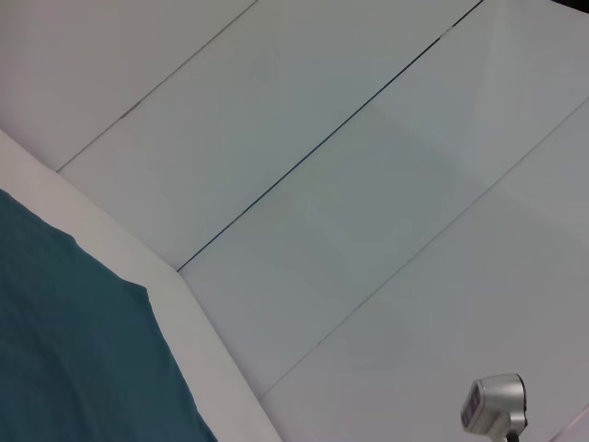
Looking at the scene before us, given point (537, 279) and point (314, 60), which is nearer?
point (537, 279)

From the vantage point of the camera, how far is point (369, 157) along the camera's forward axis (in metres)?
1.225

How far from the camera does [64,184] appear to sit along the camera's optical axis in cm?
98.4

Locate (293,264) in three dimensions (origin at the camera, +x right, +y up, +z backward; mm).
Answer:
(9, -84, -1177)

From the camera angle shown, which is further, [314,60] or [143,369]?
[314,60]

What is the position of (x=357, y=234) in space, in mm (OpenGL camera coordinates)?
(141, -20, -1147)

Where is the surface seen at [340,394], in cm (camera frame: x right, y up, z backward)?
(9.2, -30.1, -99.7)

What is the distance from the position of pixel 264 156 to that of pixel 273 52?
9.02 inches

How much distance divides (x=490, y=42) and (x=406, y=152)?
31.5 cm

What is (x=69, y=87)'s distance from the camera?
3.082 feet

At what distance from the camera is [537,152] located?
107.2cm

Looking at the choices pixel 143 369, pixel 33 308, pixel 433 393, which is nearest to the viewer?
pixel 33 308

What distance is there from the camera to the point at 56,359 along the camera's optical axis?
0.495 metres

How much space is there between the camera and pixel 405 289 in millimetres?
1047

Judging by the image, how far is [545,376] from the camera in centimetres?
87.8

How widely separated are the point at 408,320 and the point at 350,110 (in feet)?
1.710

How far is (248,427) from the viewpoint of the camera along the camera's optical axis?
851 millimetres

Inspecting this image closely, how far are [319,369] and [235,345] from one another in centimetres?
19.4

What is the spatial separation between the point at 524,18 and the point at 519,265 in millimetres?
593

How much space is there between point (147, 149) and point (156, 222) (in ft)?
0.570

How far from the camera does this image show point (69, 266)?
27.26 inches

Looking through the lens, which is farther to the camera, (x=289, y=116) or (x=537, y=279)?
(x=289, y=116)

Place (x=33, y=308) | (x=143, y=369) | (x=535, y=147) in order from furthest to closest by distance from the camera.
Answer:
(x=535, y=147)
(x=143, y=369)
(x=33, y=308)
